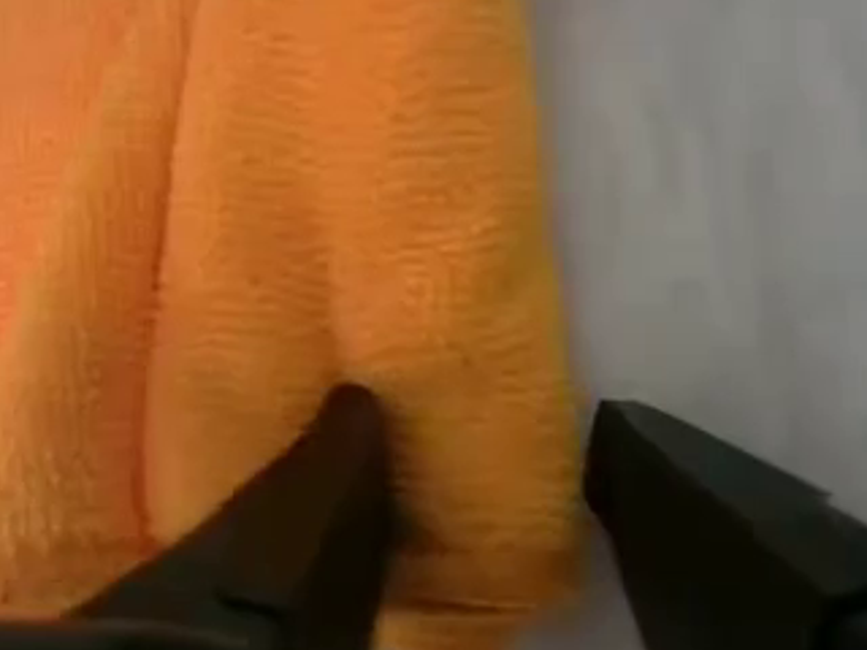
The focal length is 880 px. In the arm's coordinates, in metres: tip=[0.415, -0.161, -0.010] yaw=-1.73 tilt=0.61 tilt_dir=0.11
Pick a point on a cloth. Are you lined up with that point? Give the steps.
Cloth: at (41, 144)
Going straight down, the gripper lands at: (495, 450)
Error right in the image ≈ -0.063 m
Error up in the image ≈ 0.044 m
Image right, in the arm's axes = (cos(yaw), sin(yaw)) = (cos(-1.73), sin(-1.73)) = (-0.159, -0.987)
Image up, in the arm's axes = (-sin(yaw), cos(yaw)) = (0.987, -0.159)
Move = error right · image right + error up · image up = -0.063 · (-0.159, -0.987) + 0.044 · (0.987, -0.159) = (0.053, 0.055) m
Goal = tip + move = (0.415, -0.161) + (0.053, 0.055) = (0.468, -0.106) m
Length of the move = √(0.053² + 0.055²) = 0.076 m
Lined up (within 0.02 m)? 0.076 ≥ 0.02, so no
